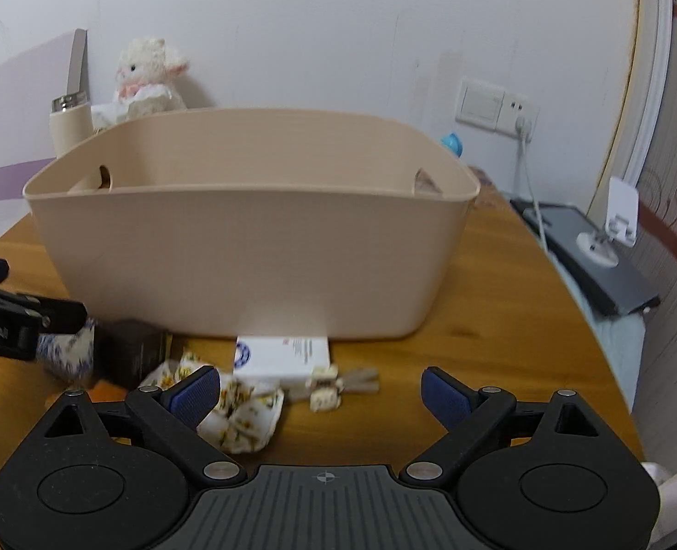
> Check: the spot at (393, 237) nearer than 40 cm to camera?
Yes.
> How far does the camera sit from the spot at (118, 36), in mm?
Depth: 459 mm.
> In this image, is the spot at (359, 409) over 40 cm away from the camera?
No.
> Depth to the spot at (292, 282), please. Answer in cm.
The depth is 18.2 cm.
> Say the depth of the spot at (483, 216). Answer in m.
Around 0.434 m.
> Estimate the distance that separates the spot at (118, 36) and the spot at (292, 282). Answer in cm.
It comes to 70.4 cm.
